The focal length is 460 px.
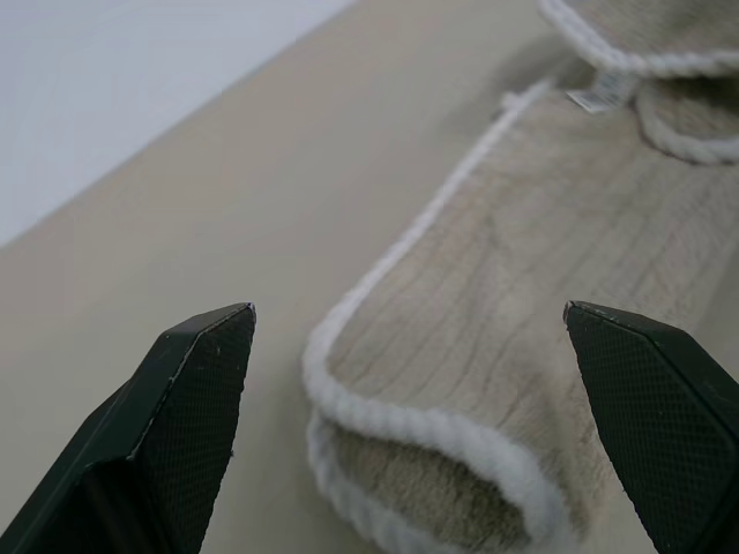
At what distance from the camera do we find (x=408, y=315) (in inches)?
6.40

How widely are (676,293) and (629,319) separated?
3.10 inches

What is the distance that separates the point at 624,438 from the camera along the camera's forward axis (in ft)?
0.26

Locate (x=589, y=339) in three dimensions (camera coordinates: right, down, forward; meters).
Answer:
(0.046, 0.013, 0.094)

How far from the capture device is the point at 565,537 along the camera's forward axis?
0.342ft

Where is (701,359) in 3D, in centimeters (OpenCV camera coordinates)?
(5.1, 1.2, 6.9)

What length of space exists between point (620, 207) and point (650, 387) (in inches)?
4.94

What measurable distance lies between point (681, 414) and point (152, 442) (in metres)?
0.07

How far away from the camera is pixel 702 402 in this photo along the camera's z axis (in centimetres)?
6.1

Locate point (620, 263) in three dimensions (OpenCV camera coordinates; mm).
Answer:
(87, -5, 157)

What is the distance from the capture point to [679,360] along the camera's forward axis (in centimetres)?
6.8

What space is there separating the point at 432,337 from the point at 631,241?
0.08 meters

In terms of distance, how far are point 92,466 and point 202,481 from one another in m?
0.02

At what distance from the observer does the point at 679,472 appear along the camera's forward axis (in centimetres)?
6.5

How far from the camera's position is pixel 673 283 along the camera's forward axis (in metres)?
0.15

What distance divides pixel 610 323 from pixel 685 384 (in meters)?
0.02

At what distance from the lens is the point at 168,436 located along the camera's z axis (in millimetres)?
61

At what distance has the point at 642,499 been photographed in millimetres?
75
